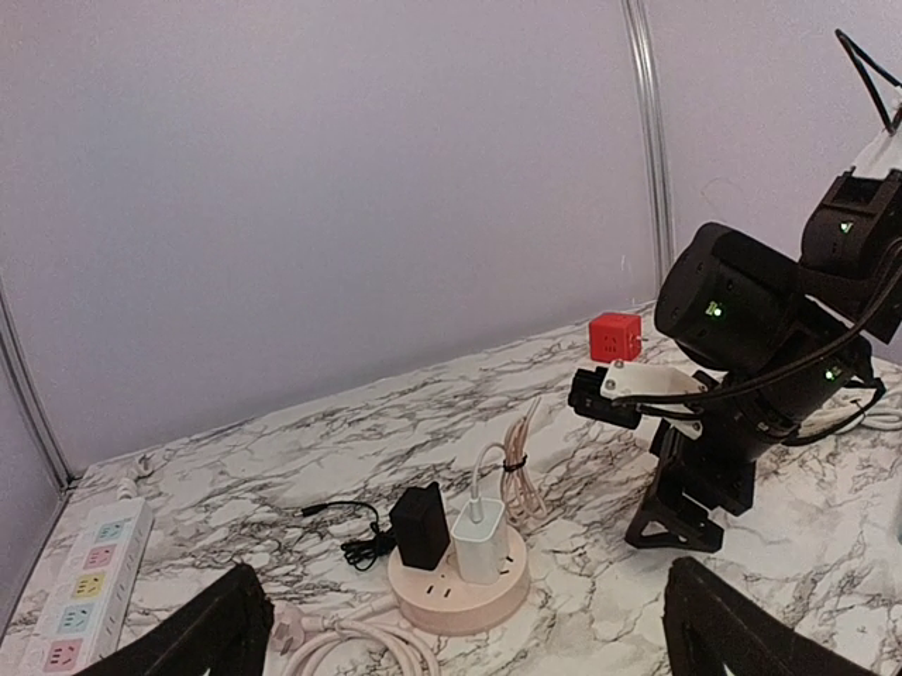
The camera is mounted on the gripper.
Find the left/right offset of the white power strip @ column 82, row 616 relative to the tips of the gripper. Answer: The lateral shift required before the jaws line up with the white power strip @ column 82, row 616 is 30.7 cm left.
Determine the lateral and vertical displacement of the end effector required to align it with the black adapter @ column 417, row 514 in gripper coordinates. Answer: The sideways and vertical offset from the gripper's axis to the black adapter @ column 417, row 514 is 2.9 cm left and 13.5 cm down.
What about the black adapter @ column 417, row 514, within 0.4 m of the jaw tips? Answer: yes
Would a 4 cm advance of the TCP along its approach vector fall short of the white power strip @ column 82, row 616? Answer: yes
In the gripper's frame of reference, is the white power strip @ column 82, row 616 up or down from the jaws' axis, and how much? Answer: The gripper's vertical error to the white power strip @ column 82, row 616, expressed in its own frame, is 21.9 cm down.
